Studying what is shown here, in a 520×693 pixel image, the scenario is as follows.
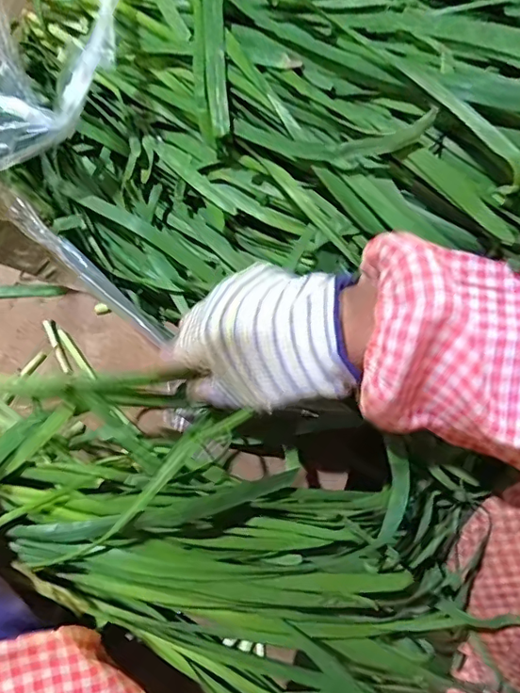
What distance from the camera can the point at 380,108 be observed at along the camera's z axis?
0.36m

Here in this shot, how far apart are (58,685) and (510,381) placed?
279mm

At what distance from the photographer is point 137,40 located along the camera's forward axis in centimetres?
42.3

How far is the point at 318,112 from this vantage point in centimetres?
36.0

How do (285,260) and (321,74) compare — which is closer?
(321,74)

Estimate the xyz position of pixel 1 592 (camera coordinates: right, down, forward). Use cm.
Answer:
(-13.9, 13.2, 26.6)

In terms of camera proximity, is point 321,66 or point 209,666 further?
point 321,66

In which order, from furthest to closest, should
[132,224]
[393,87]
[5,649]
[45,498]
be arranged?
[132,224] > [393,87] > [45,498] > [5,649]

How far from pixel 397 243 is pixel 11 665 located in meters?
0.29

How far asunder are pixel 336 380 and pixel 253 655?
7.67 inches

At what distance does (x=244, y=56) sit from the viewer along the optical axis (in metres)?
0.38

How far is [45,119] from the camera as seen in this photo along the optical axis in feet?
1.25

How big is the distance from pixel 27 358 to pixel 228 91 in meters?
0.26

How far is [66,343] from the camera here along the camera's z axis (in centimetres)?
45.1

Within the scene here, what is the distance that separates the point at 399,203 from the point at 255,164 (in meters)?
0.11

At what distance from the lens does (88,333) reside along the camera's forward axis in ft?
1.51

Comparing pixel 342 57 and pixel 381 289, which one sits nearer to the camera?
pixel 381 289

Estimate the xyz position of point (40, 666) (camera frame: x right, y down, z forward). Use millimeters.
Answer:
(-111, 160, 245)

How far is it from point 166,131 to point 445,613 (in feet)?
1.36

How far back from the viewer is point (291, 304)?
0.959ft

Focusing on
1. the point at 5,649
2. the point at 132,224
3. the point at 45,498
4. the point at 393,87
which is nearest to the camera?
the point at 5,649

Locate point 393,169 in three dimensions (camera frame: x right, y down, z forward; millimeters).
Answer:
(81, -105, 353)

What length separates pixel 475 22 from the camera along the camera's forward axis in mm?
360
